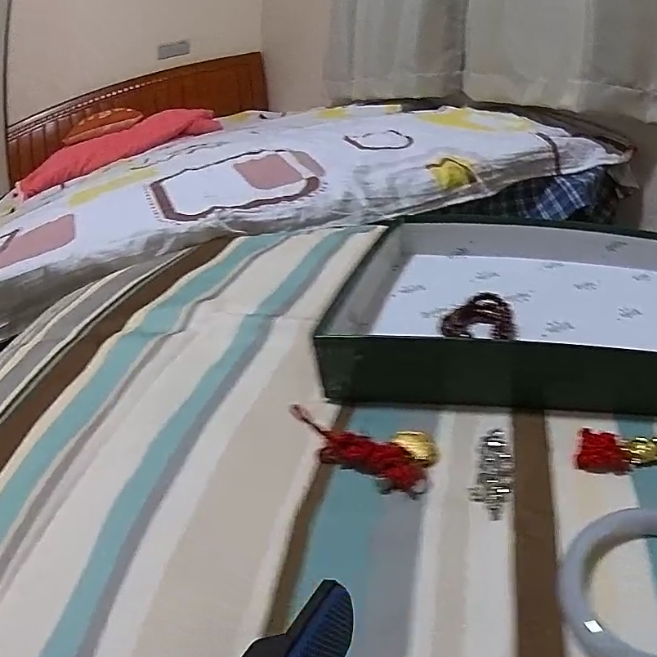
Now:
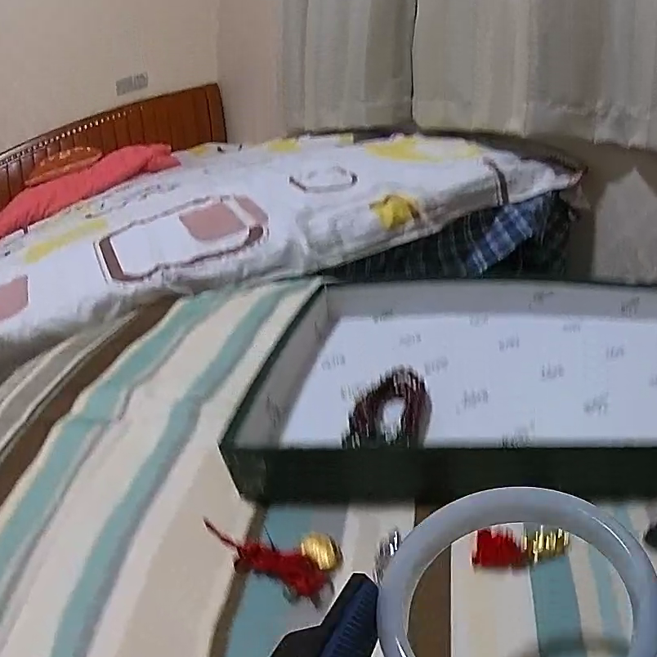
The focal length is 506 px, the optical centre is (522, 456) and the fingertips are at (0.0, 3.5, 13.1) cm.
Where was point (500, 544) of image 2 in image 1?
[602, 447]
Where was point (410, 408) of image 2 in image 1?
[498, 328]
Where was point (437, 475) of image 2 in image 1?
[531, 388]
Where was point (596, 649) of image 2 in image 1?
out of view
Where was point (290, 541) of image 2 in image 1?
[383, 435]
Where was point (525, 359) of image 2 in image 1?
[601, 300]
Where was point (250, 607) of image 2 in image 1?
[336, 498]
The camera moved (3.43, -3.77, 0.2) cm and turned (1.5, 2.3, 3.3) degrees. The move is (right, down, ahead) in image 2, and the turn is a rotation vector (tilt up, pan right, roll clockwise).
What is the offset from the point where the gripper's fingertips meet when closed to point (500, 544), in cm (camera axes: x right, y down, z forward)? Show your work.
In image 1: (602, 447)
Lens distortion: small
With the camera's turn undone = (602, 447) rotated by (-1.5, -2.3, -3.3) degrees = (581, 456)
Shift in y = 456 − 544 = -88 px
Pixels from centre = 456 − 456 = 0 px
Depth = (focal length × move down − pixels from centre × move ahead) ÷ shift = (506 × (-3.77) − 0 × 0.2) ÷ (-88) = (-1907.62 − 0) ÷ (-88) = -1907.62 ÷ (-88) = 21.7 cm
Right of the camera = (x − centre x) × depth ÷ focal length = (500 − 522) × 21.7 ÷ 506 = -0.9 cm
Down from the camera = (y − centre y) × depth ÷ focal length = (544 − 456) × 21.7 ÷ 506 = 3.8 cm
Offset = (right, down, depth) − fingertips = (-0.9, 3.8, 21.7) − (0.0, 3.5, 13.1) = (-0.9, 0.3, 8.6) cm
Is that point where the fingertips would close? no
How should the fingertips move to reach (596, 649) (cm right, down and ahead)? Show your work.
In image 1: out of view, so can't triangulate
Depth by eye ≈ 18.2 cm
Right of the camera ≈ 2.9 cm
Down from the camera ≈ 7.4 cm
Offset = (right, down, depth) − fingertips = (2.9, 7.4, 18.2) − (0.0, 3.5, 13.1) = (2.9, 3.9, 5.1) cm
Is that point where the fingertips would close? no
